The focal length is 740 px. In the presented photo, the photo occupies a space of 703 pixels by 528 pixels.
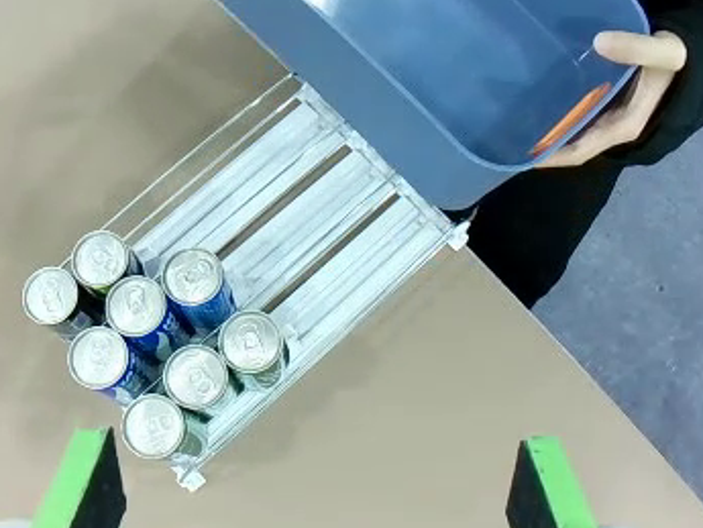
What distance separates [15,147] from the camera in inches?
30.39

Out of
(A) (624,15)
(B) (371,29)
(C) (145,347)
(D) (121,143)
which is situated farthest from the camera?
(D) (121,143)

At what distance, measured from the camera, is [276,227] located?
75.3 centimetres

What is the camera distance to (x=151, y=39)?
819 millimetres

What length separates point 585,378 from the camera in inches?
28.81

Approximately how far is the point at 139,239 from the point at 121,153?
10.5 cm

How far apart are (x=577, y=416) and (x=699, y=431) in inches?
46.15

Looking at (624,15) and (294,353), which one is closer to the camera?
(624,15)

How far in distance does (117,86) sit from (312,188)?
0.26m

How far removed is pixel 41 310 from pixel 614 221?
1.55 meters

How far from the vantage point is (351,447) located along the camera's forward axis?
69.9 centimetres

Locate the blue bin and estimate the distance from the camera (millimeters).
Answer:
[418,5], 549 millimeters

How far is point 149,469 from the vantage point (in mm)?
681

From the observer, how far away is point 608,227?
1.80 m

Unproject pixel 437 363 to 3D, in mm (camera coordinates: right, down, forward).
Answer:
(86, 100, 728)

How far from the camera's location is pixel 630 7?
483 millimetres

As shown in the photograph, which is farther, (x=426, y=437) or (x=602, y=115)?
(x=426, y=437)

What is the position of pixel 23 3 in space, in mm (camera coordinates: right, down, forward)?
(-415, -334, 829)
